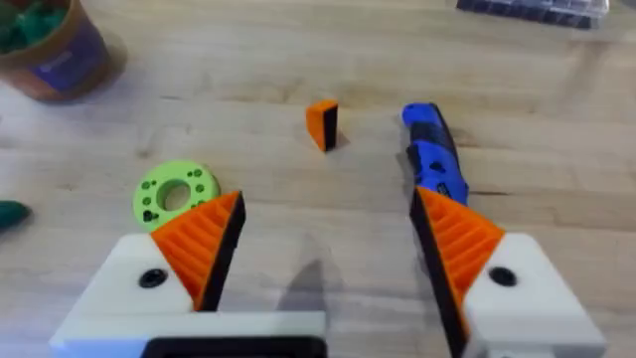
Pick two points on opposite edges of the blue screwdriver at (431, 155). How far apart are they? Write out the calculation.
True size ≈ 5.0 cm
Edge pixels: (410, 162), (454, 148)
Size in the image = √((454 − 410)² + (162 − 148)²) = 46 px
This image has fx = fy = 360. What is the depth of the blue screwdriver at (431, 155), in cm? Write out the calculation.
Depth = focal length × true size ÷ size in the image = 360 × 5.0 ÷ 46 = 39.1 cm
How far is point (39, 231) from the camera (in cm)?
40.2
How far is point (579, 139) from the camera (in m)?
0.44
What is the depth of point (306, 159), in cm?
43.4
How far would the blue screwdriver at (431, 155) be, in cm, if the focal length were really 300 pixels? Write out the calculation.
Depth = focal length × true size ÷ size in the image = 300 × 5.0 ÷ 46 = 32.6 cm
